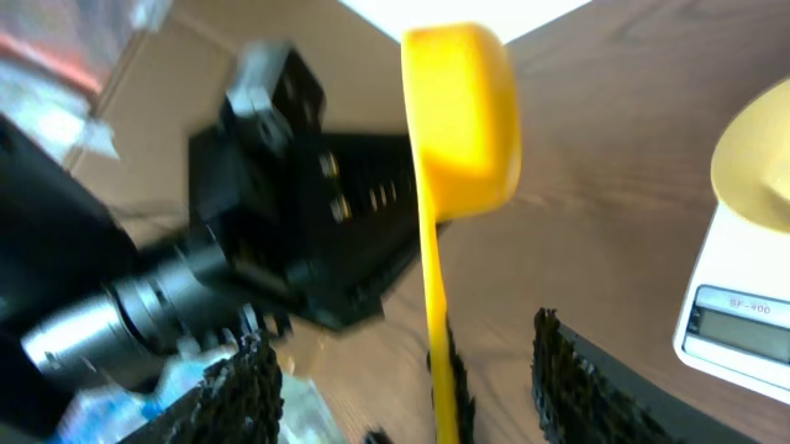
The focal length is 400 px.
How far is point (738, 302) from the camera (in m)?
0.280
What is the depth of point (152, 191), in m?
0.764
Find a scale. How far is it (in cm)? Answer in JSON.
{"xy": [731, 343], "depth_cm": 27.8}
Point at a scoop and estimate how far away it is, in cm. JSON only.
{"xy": [459, 85], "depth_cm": 10.1}
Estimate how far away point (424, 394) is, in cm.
55.5
